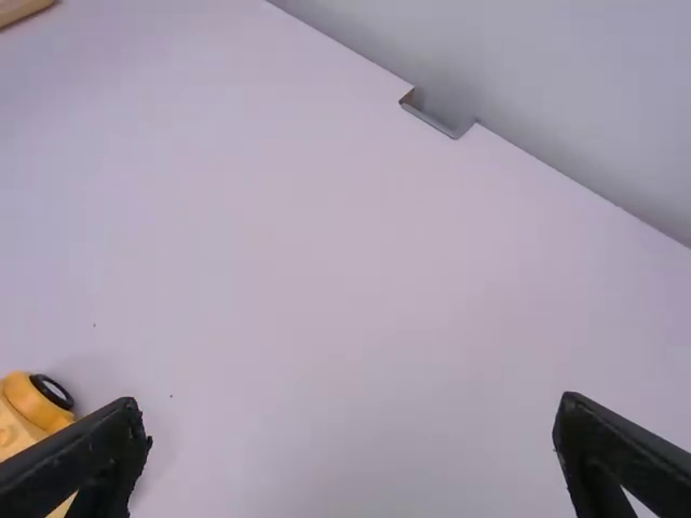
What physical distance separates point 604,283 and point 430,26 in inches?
9.99

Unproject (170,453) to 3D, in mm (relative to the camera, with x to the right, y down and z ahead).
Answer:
(-98, 105, 232)

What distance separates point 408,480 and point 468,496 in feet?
0.109

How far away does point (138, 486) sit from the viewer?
224 mm

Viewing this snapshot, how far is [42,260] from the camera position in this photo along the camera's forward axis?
11.13 inches

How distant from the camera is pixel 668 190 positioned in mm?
321

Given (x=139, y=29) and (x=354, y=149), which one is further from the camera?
(x=139, y=29)

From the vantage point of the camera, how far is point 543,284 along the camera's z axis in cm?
29.4

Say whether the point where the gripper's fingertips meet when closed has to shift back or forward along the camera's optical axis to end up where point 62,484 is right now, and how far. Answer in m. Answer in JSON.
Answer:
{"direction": "back", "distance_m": 0.026}

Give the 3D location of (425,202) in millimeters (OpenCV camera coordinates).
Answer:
(60, -47, 323)

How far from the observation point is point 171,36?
40.0 cm

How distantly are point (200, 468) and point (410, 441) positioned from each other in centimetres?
11.8

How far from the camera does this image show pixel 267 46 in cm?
39.9

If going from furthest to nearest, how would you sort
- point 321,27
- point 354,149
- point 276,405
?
point 321,27, point 354,149, point 276,405

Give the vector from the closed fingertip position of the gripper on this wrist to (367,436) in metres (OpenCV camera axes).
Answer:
(0.011, 0.064, 0.147)

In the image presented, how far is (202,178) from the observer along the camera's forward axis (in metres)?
0.322

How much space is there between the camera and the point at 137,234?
296mm

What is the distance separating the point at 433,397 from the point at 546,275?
0.123 meters

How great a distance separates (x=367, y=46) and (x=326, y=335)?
304 millimetres

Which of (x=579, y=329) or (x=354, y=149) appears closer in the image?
(x=579, y=329)

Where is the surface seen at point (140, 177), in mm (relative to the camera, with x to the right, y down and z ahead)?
(-156, -66, 319)

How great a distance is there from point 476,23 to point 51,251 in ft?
1.182

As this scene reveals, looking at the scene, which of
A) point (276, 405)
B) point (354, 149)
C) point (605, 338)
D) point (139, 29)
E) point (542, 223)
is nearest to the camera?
point (276, 405)

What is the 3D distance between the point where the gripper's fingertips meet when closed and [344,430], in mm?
160

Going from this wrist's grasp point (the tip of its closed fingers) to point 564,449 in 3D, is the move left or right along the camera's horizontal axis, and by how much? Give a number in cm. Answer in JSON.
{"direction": "right", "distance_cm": 4.6}

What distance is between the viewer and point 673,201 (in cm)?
32.5

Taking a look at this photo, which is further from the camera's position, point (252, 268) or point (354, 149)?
point (354, 149)
